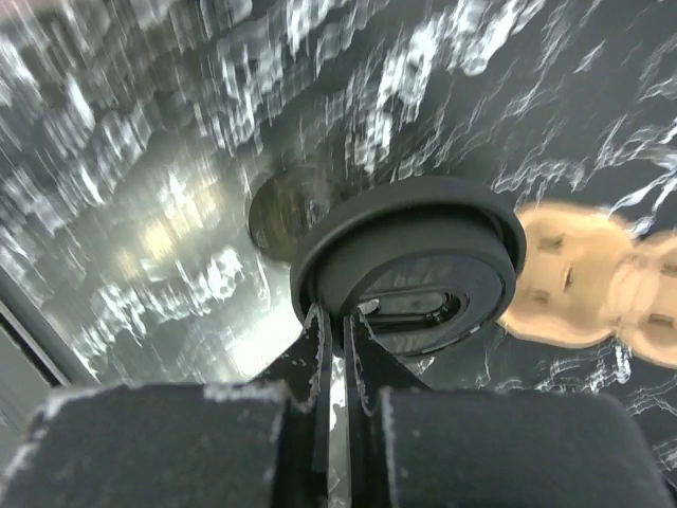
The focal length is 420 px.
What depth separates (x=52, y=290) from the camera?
0.42 metres

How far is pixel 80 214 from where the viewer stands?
0.41 m

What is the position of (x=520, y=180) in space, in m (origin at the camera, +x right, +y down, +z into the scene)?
(0.164, -0.072, 0.379)

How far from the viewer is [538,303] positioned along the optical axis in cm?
34.6

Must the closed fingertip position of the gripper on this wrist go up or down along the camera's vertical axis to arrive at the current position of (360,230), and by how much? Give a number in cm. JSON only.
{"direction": "up", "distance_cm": 2.8}

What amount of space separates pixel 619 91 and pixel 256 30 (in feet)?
1.09

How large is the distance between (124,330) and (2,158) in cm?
20.9

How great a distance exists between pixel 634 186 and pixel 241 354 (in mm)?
402

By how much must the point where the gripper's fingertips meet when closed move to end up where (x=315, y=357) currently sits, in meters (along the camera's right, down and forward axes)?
(-0.005, 0.005, -0.046)

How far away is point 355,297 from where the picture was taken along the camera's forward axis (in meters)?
0.13

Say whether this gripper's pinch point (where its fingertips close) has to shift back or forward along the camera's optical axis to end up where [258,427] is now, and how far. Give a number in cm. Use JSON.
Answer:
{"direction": "back", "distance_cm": 10.5}

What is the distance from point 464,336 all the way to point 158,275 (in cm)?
33.8

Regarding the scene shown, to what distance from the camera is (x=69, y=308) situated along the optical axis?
0.42 meters

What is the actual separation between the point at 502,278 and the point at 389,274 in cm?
4.0

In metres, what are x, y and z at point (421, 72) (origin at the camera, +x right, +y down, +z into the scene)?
(0.072, -0.169, 0.374)

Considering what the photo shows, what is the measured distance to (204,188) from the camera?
0.40 metres

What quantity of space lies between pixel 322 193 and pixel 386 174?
0.06 meters

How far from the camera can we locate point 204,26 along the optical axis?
0.38 meters

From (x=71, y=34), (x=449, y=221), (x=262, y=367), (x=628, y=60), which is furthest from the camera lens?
(x=71, y=34)

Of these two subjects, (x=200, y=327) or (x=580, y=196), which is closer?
(x=580, y=196)

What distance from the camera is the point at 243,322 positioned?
41.1 centimetres

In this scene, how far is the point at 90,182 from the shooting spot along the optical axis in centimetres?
40.5

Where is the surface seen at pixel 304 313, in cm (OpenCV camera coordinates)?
(-1.4, 2.0, 14.8)

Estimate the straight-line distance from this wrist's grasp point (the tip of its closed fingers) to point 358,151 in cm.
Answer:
26.5

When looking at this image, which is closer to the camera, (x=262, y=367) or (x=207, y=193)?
(x=262, y=367)

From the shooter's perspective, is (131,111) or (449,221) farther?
(131,111)

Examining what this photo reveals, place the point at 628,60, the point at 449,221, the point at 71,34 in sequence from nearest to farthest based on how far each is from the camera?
1. the point at 449,221
2. the point at 628,60
3. the point at 71,34
